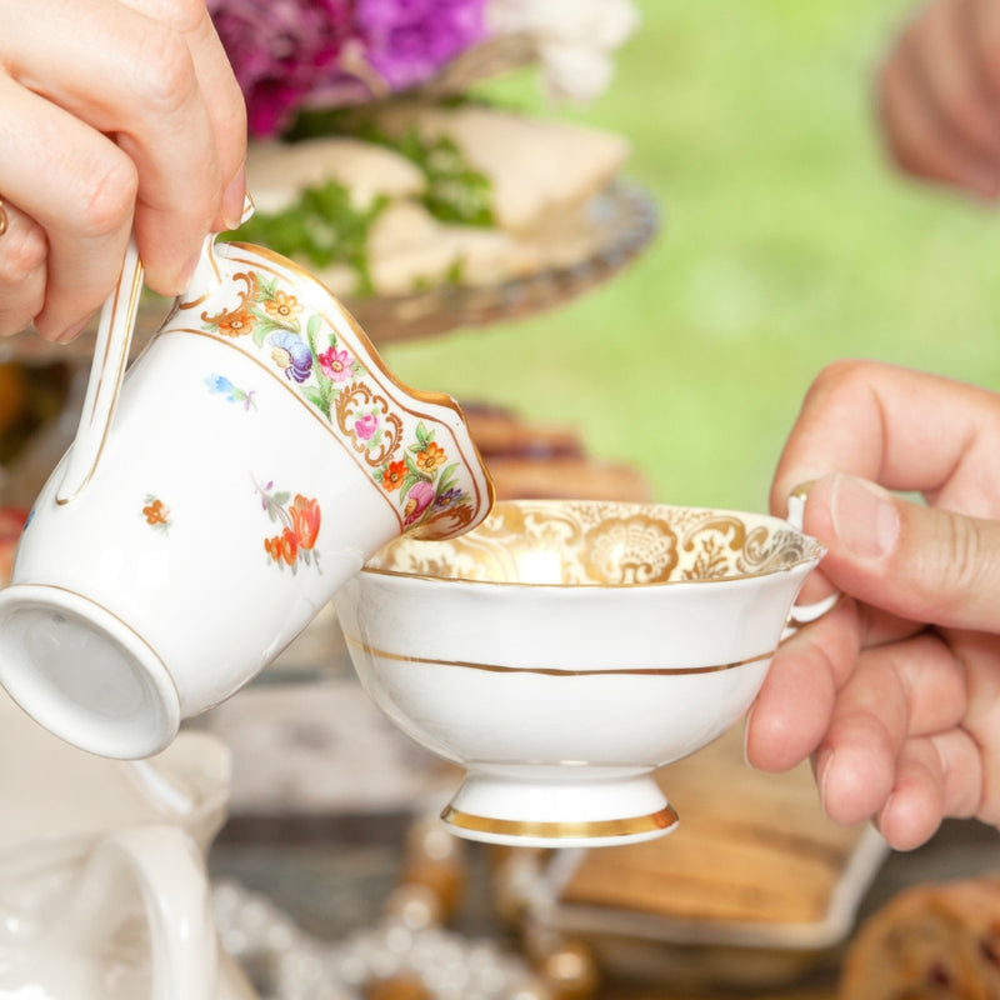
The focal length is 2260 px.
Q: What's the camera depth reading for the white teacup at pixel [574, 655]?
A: roughly 43.2 cm
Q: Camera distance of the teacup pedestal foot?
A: roughly 46.0 cm
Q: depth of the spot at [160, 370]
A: roughly 42.1 cm
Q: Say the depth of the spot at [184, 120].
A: roughly 41.4 cm
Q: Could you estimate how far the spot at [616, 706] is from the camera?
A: roughly 43.8 cm
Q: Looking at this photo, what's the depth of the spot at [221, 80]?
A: roughly 43.5 cm
